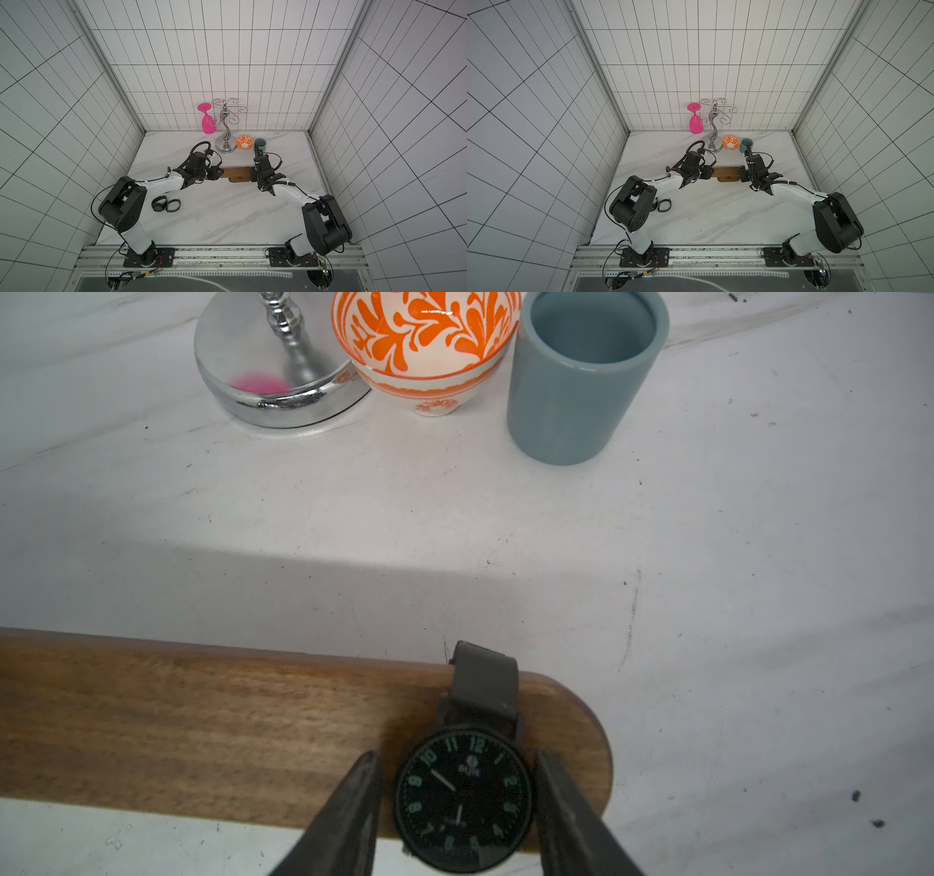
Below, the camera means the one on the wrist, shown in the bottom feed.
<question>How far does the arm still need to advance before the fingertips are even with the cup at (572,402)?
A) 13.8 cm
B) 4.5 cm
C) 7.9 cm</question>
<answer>A</answer>
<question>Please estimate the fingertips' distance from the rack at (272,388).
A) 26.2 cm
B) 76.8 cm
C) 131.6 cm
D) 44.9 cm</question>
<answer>A</answer>
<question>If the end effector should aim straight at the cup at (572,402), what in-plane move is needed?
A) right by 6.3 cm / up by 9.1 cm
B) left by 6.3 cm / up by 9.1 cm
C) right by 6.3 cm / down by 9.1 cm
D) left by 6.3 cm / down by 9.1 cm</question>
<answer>A</answer>
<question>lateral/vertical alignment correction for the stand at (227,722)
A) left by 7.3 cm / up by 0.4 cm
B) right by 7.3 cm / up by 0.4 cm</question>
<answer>A</answer>
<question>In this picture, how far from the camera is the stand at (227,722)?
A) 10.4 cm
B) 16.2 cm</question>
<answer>A</answer>
